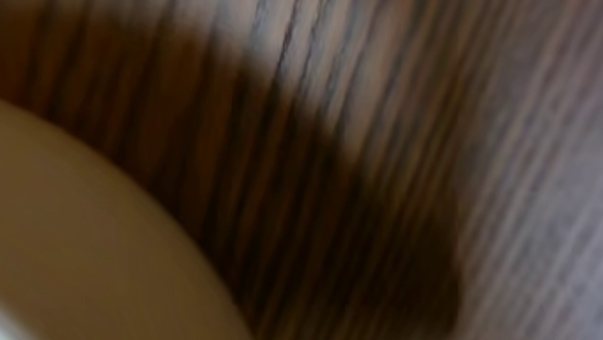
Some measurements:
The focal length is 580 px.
The camera is separated from point (x=386, y=224) by 103 mm.
By my estimate, point (x=287, y=30) is 94 mm from the camera.
From the viewpoint of this photo, point (x=451, y=303) is 107 mm away.
The distance from the camera to point (x=282, y=294) is 110 mm.
Looking through the camera, point (x=395, y=250) is about 105 mm away.
The distance from the camera to point (x=274, y=128) is 99 mm.
The depth of point (x=587, y=332) is 106 mm.
